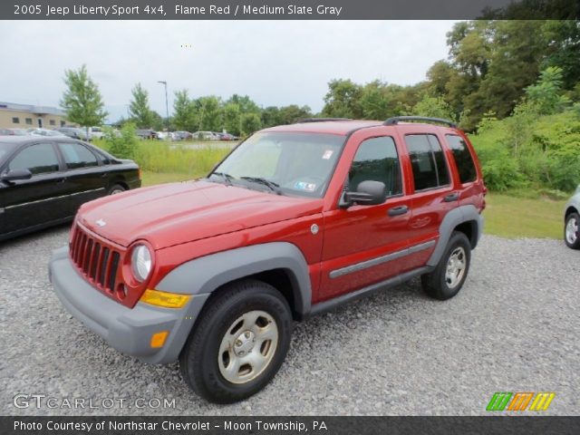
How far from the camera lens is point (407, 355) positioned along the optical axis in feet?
11.3

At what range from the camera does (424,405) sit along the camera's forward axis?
2830mm

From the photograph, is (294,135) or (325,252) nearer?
(325,252)

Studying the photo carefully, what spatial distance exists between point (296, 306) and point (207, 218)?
1004 mm

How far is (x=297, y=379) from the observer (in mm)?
3057

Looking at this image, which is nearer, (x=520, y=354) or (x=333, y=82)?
(x=520, y=354)

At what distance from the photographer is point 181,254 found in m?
2.39

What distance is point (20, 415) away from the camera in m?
2.60

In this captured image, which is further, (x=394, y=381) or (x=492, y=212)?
(x=492, y=212)

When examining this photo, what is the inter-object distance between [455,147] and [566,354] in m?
2.39

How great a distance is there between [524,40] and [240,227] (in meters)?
47.5

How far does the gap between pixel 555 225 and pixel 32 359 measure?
1028 centimetres

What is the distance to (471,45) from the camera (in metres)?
45.4

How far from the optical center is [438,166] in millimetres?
4215

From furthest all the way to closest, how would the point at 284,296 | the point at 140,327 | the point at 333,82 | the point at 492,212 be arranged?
the point at 333,82
the point at 492,212
the point at 284,296
the point at 140,327

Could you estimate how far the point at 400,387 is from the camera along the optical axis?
119 inches

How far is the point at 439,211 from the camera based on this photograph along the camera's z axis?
412 centimetres

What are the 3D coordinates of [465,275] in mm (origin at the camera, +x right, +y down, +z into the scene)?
(2156, 719, 4785)

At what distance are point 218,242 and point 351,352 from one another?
5.63ft

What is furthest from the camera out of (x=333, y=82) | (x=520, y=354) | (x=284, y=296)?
(x=333, y=82)

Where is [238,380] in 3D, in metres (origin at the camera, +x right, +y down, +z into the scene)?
(-0.36, 1.14, 2.73)

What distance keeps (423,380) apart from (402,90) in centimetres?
5865

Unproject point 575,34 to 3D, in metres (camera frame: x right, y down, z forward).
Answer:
(24.62, -15.78, 33.62)
